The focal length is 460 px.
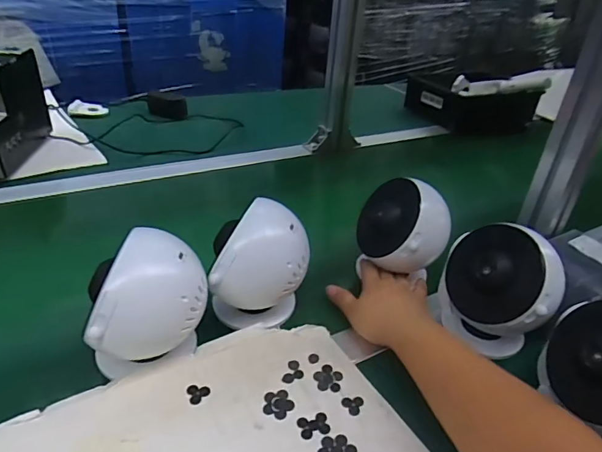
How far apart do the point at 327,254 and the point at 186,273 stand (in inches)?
26.73

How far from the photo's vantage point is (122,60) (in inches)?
41.99

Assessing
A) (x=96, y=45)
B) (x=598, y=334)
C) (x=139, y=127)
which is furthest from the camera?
(x=96, y=45)

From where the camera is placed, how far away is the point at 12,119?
696 millimetres

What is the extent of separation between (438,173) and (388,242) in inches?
31.65

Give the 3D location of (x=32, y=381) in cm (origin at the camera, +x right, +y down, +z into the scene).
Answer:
(-63.2, 36.6, 111.6)

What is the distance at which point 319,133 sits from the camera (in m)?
0.890

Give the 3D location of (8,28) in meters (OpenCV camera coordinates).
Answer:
(-0.584, -0.395, 0.949)

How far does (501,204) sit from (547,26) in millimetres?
1315

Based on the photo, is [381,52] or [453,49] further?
[453,49]

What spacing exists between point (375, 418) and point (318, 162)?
24.68 inches

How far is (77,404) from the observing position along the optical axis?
37.5cm

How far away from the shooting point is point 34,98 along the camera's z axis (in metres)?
0.768

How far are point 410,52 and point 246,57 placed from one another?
24.97 inches

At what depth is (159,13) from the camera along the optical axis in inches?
41.80

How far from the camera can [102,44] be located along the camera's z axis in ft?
3.395

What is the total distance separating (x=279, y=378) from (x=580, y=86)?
0.419m

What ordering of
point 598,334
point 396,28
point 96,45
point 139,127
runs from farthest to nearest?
point 396,28 > point 96,45 > point 139,127 > point 598,334

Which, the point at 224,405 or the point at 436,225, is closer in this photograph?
the point at 224,405

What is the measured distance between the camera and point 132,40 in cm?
106.0

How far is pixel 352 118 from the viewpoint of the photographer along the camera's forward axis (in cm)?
129.6

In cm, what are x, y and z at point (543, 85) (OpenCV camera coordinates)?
(54.9, -31.8, 100.8)
